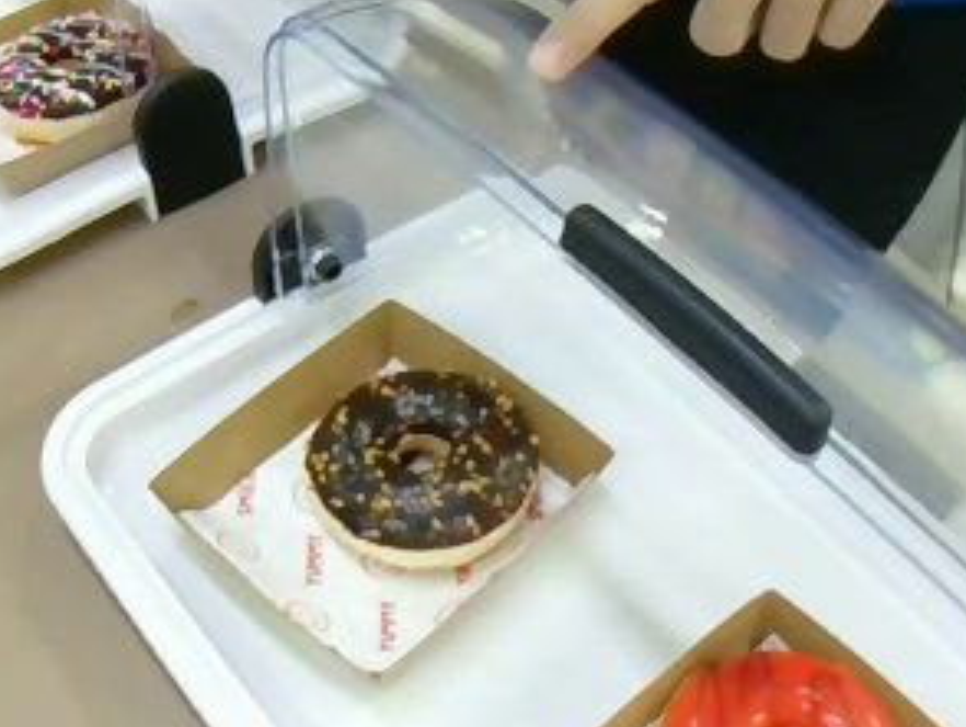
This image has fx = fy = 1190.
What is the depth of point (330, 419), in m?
0.492
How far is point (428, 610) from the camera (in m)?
0.468
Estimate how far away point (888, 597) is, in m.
0.480
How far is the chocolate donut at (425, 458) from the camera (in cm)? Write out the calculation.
Actual size ≈ 9.3 cm
Opposite edges: (307, 470), (537, 470)
Size in the image = 537 - 307 = 230 px
Depth = focal length * actual size / size in the image = 1190 * 9.3 / 230 = 48.1 cm
